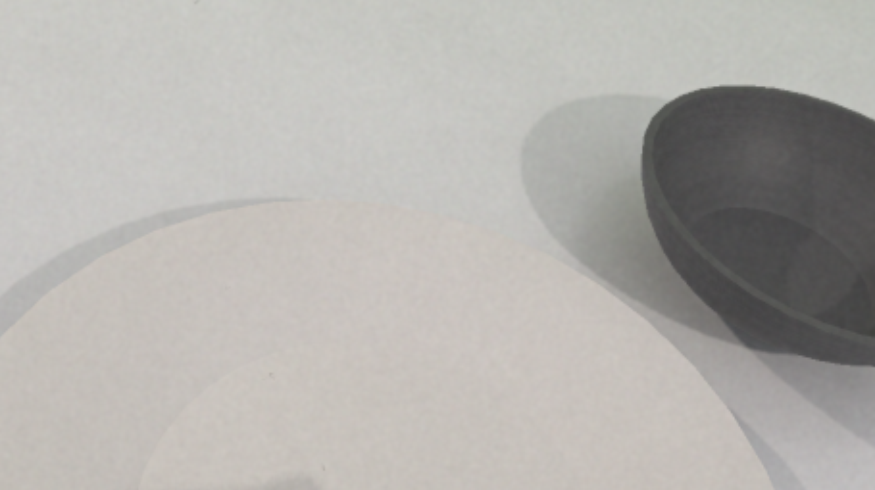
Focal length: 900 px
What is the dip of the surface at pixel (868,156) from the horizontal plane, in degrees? about 63°
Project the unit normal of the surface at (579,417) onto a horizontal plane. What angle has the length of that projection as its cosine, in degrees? about 66°
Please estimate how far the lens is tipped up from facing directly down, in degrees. about 47°
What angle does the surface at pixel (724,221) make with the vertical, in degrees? about 90°
